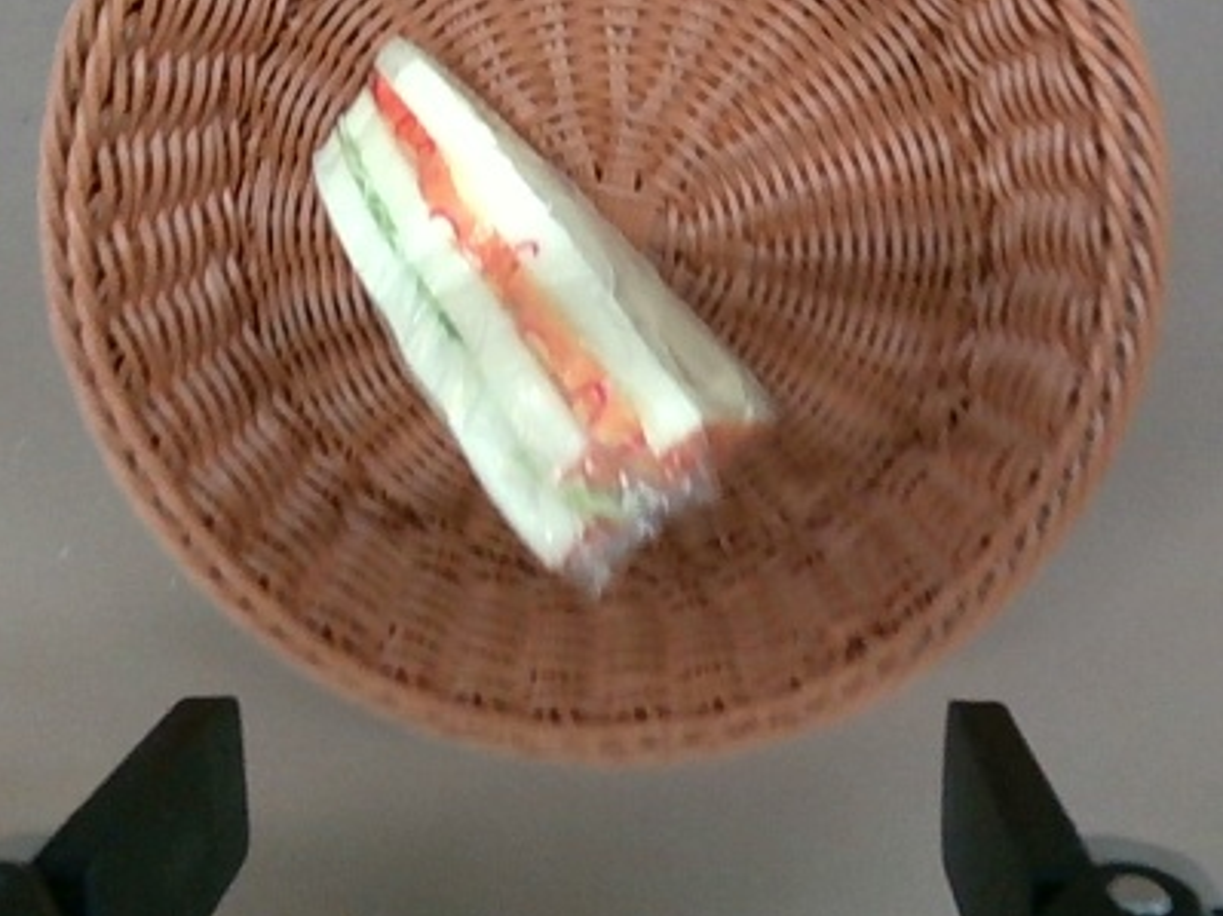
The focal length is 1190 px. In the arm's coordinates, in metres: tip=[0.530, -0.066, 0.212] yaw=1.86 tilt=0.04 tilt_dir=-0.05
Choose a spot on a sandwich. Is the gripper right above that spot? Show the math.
Sandwich: pixel (534, 307)
Where the gripper would land: (635, 507)
Gap right in the picture ≈ -0.022 m
Gap up in the picture ≈ 0.038 m
Picture right, in the arm's axes = (cos(yaw), sin(yaw)) = (cos(1.86), sin(1.86)) = (-0.285, 0.958)
Picture up, in the arm's axes = (-sin(yaw), cos(yaw)) = (-0.958, -0.285)
Move = gap right * picture right + gap up * picture up = -0.022 * (-0.285, 0.958) + 0.038 * (-0.958, -0.285) = (-0.030, -0.032) m
Target = tip + move = (0.530, -0.066) + (-0.030, -0.032) = (0.500, -0.098) m
Distance to move = sqrt((-0.030)^2 + (-0.032)^2) = 0.044 m
Lined up (within 0.02 m)? 0.044 >= 0.02, so no
